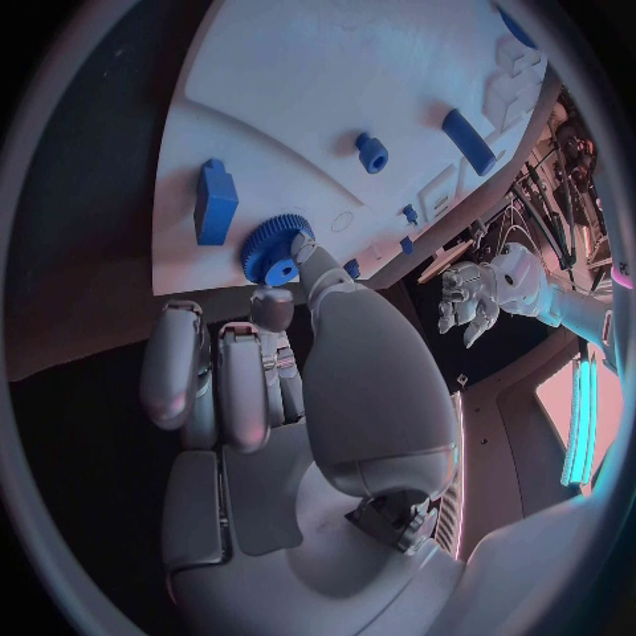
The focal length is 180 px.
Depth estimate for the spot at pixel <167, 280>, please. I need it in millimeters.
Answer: 100 mm from the camera.
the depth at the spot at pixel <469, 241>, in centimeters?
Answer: I'd say 113.9 cm.
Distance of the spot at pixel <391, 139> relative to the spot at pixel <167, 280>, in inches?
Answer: 6.3 in
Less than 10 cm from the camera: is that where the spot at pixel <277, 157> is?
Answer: Yes.
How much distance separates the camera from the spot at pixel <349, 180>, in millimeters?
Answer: About 94 mm from the camera.
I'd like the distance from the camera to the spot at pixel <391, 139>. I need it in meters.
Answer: Looks like 0.076 m.
